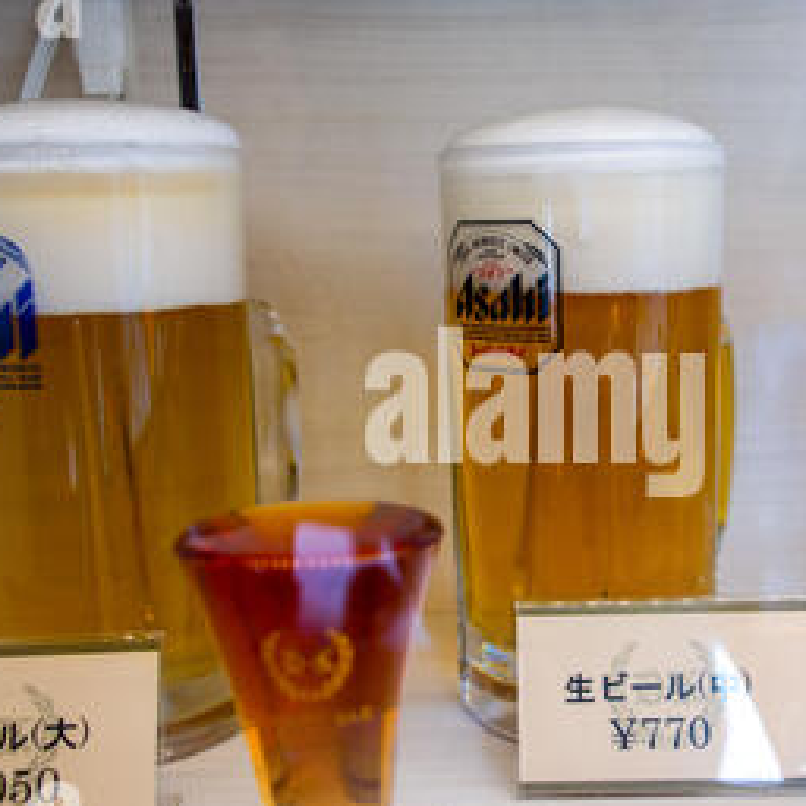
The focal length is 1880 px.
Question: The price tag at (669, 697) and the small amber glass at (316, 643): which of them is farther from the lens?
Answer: The price tag.

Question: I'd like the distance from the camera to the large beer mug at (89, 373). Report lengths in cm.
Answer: Roughly 51.7 cm.

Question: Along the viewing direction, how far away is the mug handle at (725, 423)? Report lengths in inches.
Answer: Roughly 22.7 in.

